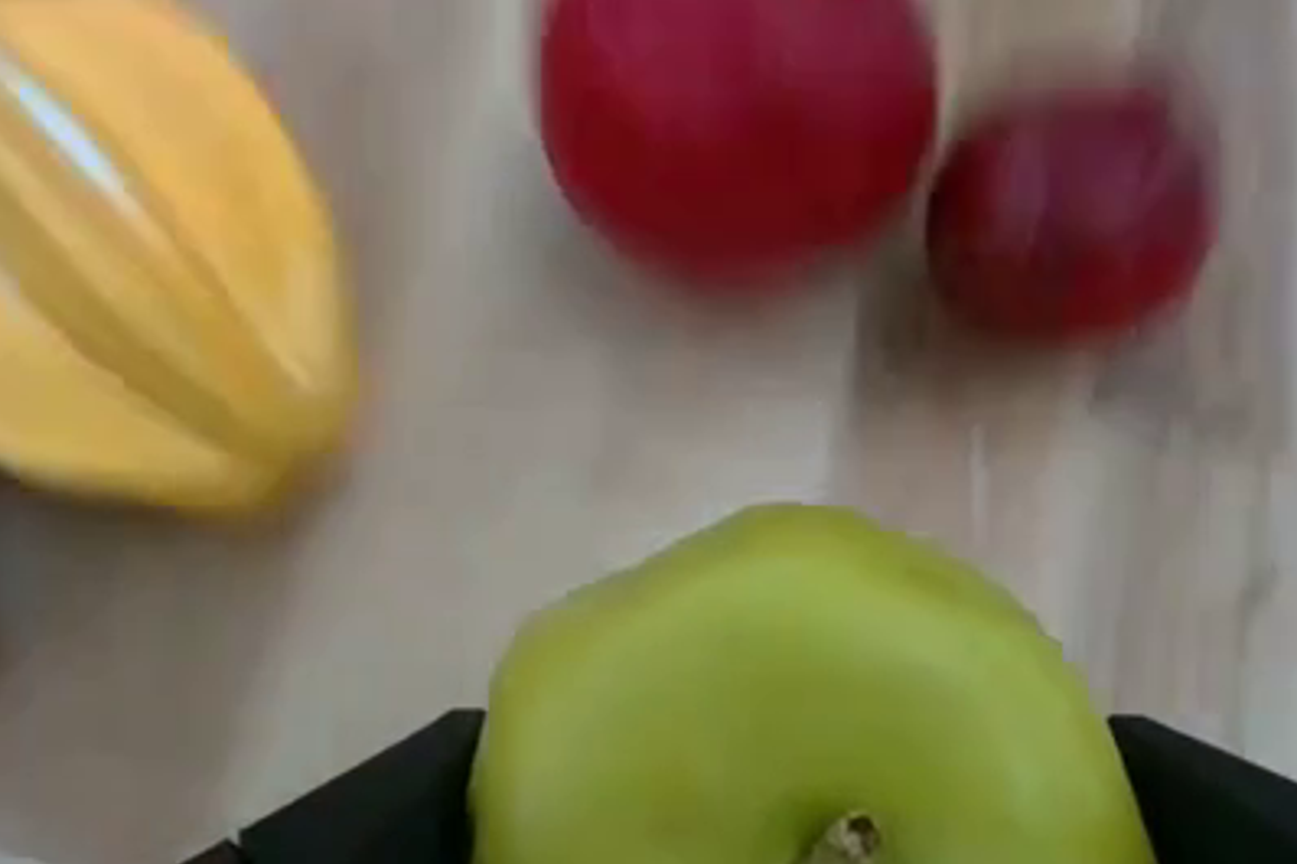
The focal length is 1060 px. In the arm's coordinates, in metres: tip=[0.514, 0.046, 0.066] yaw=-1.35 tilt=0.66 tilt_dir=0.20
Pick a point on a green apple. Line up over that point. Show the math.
Green apple: pixel (816, 849)
Spot straight below the gripper: (802, 754)
Error right in the picture ≈ -0.001 m
Error up in the picture ≈ -0.011 m
Picture right, in the arm's axes = (cos(yaw), sin(yaw)) = (cos(-1.35), sin(-1.35)) = (0.219, -0.976)
Picture up, in the arm's axes = (-sin(yaw), cos(yaw)) = (0.976, 0.219)
Move = error right × picture right + error up × picture up = -0.001 × (0.219, -0.976) + (-0.011) × (0.976, 0.219) = (-0.011, -0.001) m
Target = tip + move = (0.514, 0.046) + (-0.011, -0.001) = (0.503, 0.045) m
Length of the move = √((-0.011)² + (-0.001)²) = 0.011 m
Lined up to begin with (within 0.02 m)? 0.011 < 0.02, so yes
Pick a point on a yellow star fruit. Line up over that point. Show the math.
Yellow star fruit: pixel (66, 262)
Spot straight below the gripper: (802, 754)
Error right in the picture ≈ -0.103 m
Error up in the picture ≈ 0.074 m
Picture right, in the arm's axes = (cos(yaw), sin(yaw)) = (cos(-1.35), sin(-1.35)) = (0.219, -0.976)
Picture up, in the arm's axes = (-sin(yaw), cos(yaw)) = (0.976, 0.219)
Move = error right × picture right + error up × picture up = -0.103 × (0.219, -0.976) + 0.074 × (0.976, 0.219) = (0.050, 0.117) m
Target = tip + move = (0.514, 0.046) + (0.050, 0.117) = (0.564, 0.163) m
Length of the move = √(0.050² + 0.117²) = 0.127 m
Lined up to begin with (within 0.02 m)? 0.127 ≥ 0.02, so no
